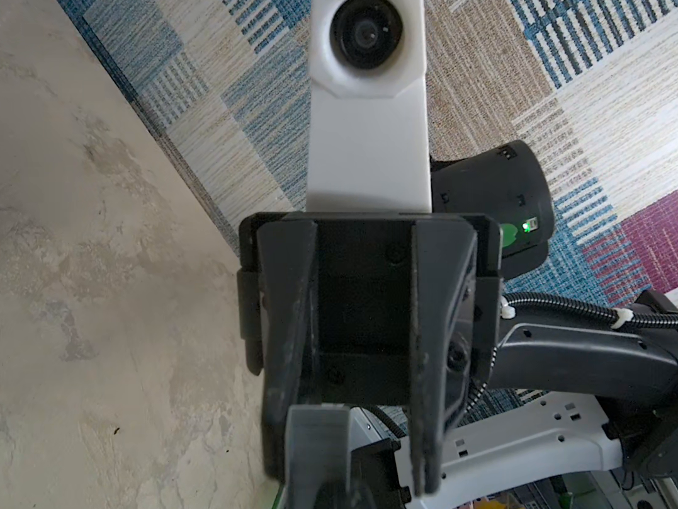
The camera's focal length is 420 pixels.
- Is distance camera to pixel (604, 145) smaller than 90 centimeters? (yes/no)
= Yes
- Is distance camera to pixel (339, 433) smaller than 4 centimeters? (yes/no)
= No
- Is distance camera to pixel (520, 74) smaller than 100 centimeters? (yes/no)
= Yes
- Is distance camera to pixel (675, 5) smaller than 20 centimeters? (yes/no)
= No
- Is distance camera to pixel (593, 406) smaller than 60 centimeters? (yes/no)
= Yes
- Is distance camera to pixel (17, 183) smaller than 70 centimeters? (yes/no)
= Yes
